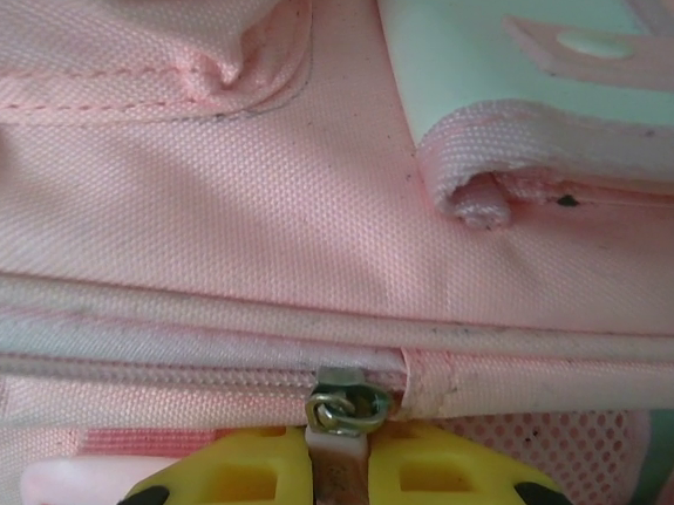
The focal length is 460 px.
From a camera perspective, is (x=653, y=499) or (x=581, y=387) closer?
(x=581, y=387)

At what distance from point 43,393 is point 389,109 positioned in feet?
0.245

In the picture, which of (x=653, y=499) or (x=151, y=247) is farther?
(x=653, y=499)

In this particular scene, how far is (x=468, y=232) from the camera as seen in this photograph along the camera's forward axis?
2.97 inches

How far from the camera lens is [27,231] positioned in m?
0.067

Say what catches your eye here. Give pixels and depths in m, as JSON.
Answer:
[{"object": "zip track", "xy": [133, 370], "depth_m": 0.069}]

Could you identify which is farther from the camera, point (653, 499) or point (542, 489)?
point (653, 499)

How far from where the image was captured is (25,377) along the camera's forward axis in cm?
6.8

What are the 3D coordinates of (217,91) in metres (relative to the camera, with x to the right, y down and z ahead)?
(-0.019, -0.026, 0.073)

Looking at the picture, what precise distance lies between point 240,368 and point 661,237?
78mm

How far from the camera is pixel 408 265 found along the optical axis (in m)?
0.072

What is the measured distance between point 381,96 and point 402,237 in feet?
0.100

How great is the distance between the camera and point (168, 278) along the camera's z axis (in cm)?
6.9

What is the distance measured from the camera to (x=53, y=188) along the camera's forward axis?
70 millimetres

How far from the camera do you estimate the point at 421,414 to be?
0.074 metres

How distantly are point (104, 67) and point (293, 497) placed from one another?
68 mm

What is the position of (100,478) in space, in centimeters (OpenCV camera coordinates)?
(-4.1, 4.0, 7.9)

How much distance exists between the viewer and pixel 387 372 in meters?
0.071
